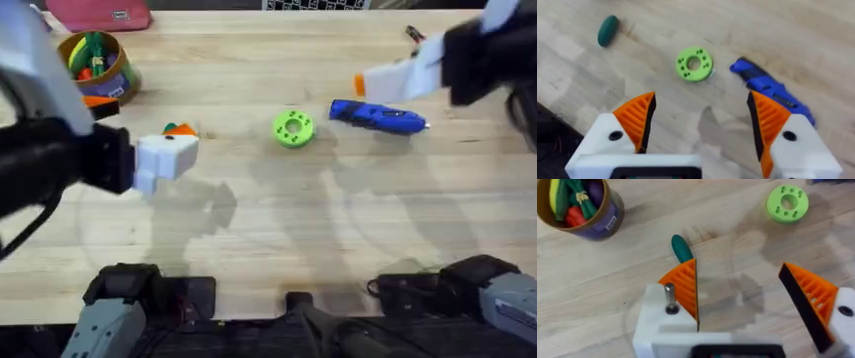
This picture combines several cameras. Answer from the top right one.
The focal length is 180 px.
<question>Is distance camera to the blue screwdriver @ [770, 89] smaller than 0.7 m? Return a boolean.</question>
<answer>true</answer>
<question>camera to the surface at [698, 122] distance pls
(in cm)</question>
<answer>43.0 cm</answer>
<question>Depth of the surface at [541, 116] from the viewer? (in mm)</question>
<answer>495 mm</answer>
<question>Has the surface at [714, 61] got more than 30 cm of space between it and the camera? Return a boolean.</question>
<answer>true</answer>
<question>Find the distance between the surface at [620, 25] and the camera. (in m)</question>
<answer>0.512 m</answer>
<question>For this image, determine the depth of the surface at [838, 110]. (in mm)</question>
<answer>382 mm</answer>
